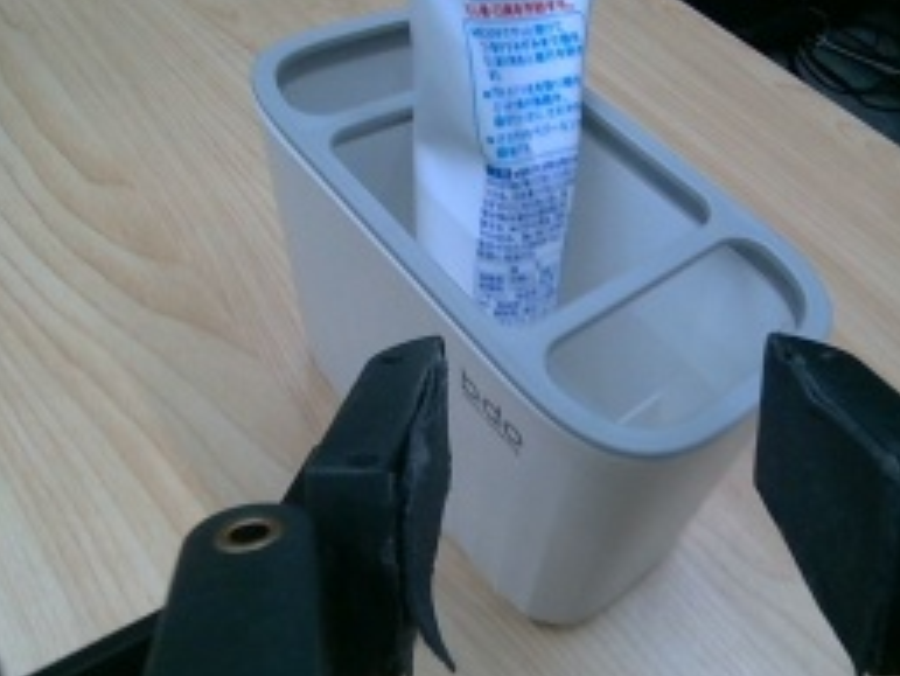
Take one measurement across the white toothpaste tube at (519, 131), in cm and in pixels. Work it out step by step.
Real size ≈ 3.9 cm
Edge pixels: (413, 126), (578, 134)
Size in the image = sqrt((578 - 413)^2 + (134 - 126)^2) = 165 px
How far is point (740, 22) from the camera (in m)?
1.58
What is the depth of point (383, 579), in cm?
7.1
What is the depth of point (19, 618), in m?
0.21
